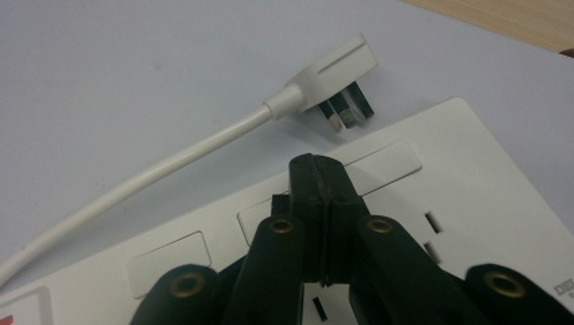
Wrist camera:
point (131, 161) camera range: 15.3 cm
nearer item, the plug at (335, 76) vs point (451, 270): Point (451, 270)
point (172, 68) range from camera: 17.5 cm
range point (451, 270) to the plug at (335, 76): 8.6 cm
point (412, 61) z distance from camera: 16.8 cm
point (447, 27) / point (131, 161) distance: 19.7 cm
